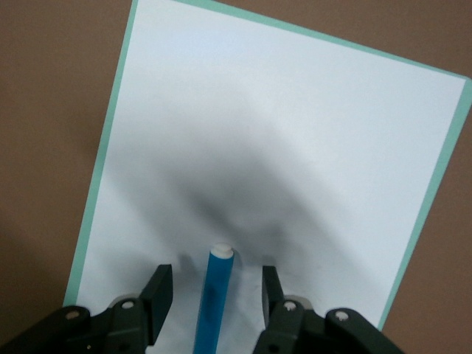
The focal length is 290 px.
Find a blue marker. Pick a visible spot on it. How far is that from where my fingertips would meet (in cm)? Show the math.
Where the fingertips would meet: at (218, 282), depth ≈ 16.4 cm
Blue marker: at (222, 254), depth ≈ 18.6 cm
Forward = object depth − fingertip depth = 18.6 − 16.4 = 2.2 cm
Right of the fingertips ≈ 0.1 cm
Down from the fingertips ≈ -1.0 cm
Total distance = √(forward² + right² + down²) = √(2.2² + 0.1² + (-1.0)²) = 2.4 cm
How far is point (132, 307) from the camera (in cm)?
11.3
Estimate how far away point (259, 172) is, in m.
0.187
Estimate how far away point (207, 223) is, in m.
0.192
